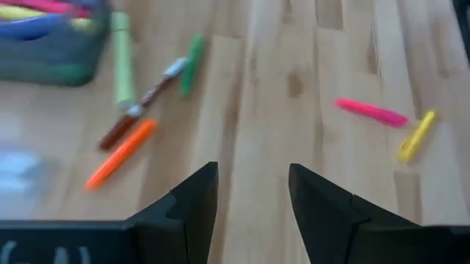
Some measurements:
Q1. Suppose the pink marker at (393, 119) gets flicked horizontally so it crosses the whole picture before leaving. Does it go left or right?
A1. left

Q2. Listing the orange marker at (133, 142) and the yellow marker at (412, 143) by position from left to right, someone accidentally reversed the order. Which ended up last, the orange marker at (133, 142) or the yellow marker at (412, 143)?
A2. the orange marker

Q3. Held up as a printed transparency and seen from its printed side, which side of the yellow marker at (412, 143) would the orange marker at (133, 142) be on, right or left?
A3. left

